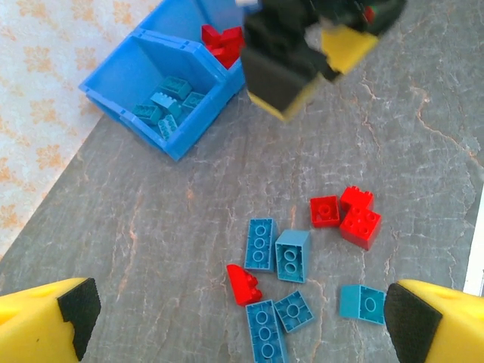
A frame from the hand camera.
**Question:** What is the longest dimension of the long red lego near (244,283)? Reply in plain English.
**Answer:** I'd put the long red lego near (244,283) at 1.7 inches.

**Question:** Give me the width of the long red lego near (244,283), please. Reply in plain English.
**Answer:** Close to 1.2 inches.

